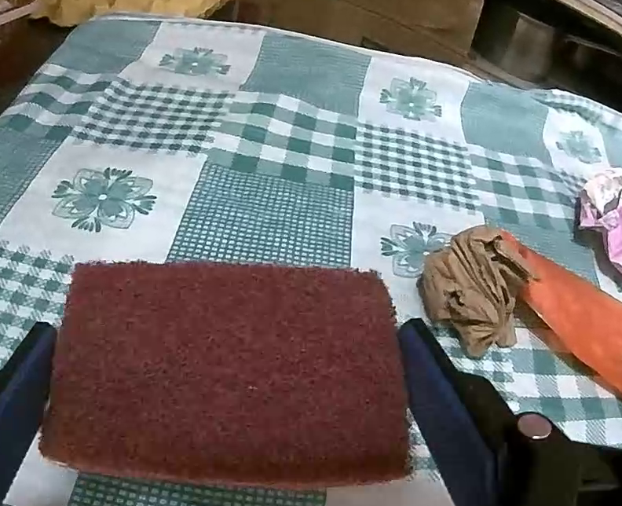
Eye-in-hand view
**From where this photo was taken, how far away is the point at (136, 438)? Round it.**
4 inches

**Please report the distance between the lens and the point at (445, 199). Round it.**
11 inches

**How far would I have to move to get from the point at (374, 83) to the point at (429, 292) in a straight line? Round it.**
7 inches

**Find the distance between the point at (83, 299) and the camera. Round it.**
4 inches

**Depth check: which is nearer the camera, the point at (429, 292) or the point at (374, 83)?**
the point at (429, 292)

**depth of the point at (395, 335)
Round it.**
5 inches

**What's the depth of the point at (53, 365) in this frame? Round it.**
4 inches

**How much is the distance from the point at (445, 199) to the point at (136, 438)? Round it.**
9 inches

